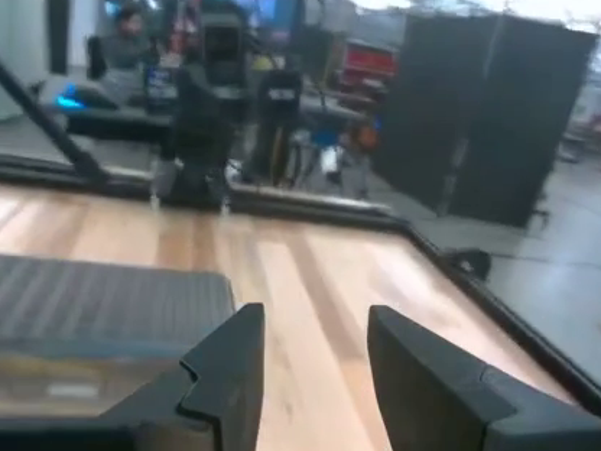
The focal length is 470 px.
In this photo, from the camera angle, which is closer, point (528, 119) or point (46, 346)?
point (46, 346)

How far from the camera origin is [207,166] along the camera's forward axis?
71.8 cm

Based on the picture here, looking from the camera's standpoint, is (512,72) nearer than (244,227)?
No

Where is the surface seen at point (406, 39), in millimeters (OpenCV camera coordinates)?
(941, -1655, 4302)

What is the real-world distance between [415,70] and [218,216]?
390.2 cm

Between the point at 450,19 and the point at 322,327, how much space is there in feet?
13.181

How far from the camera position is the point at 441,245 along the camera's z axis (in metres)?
0.736

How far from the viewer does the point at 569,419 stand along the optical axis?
58 millimetres

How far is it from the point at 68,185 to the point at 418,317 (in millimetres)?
527

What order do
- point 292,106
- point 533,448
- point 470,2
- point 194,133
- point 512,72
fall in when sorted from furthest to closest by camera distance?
point 470,2 → point 512,72 → point 194,133 → point 292,106 → point 533,448

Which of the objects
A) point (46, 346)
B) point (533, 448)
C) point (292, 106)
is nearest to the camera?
point (533, 448)

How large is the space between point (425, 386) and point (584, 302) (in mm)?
3492

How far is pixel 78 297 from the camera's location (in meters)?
0.321

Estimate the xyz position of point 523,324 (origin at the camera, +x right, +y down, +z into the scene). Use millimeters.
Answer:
(251, 112, 539)

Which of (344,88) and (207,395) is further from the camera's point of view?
(344,88)

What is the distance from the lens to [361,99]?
4435 mm

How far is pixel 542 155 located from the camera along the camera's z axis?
382.7 cm

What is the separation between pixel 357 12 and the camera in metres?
4.260

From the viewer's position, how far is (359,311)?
0.523 m

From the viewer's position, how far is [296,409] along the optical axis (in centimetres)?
35.1

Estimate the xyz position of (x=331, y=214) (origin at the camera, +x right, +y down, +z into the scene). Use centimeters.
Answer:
(5.1, -1.8, 80.6)

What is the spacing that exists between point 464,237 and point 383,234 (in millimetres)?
3070

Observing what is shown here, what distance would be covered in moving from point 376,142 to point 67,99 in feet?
12.777
